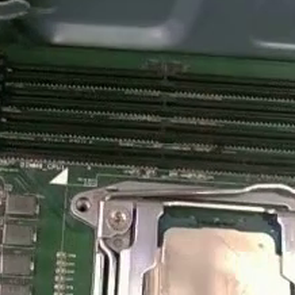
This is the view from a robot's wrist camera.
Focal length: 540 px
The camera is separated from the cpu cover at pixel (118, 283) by 7.0 inches.
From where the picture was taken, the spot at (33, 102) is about 7.8 inches away.
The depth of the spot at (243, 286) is 7.1 inches.
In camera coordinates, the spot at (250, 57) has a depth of 8.6 inches.
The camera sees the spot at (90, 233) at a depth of 7.4 inches.
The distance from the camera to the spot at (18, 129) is 7.6 inches.
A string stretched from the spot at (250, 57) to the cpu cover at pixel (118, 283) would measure 4.0 inches.
